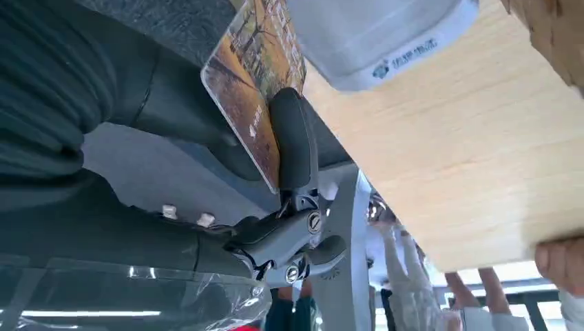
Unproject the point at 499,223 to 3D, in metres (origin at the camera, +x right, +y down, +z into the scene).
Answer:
(0.260, 0.070, 0.370)

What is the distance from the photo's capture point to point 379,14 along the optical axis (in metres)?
0.150

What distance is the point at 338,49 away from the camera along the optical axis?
0.166 metres

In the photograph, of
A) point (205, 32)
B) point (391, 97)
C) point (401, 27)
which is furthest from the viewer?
point (205, 32)

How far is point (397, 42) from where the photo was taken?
160mm

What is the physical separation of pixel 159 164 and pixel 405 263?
1.534 meters

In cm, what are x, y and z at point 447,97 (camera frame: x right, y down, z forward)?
(11.6, -5.3, 22.2)

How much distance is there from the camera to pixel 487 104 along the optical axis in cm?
22.5

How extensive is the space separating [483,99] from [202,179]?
5.432 ft

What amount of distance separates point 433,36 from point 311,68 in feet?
0.264

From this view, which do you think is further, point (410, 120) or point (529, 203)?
point (529, 203)

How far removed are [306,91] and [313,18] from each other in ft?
0.248

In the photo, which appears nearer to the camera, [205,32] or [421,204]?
[421,204]

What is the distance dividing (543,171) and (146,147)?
5.205ft

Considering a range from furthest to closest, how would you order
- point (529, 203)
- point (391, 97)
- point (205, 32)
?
point (205, 32), point (529, 203), point (391, 97)

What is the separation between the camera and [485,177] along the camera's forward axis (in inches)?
11.67

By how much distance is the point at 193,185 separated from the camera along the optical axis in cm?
178.0

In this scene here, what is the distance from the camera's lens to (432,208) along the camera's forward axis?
1.149ft

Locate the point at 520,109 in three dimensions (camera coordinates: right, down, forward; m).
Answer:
(0.175, -0.044, 0.227)

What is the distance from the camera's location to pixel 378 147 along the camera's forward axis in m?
0.271

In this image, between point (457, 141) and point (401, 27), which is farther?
point (457, 141)

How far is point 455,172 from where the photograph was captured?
0.292 m

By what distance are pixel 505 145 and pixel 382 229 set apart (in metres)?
1.858
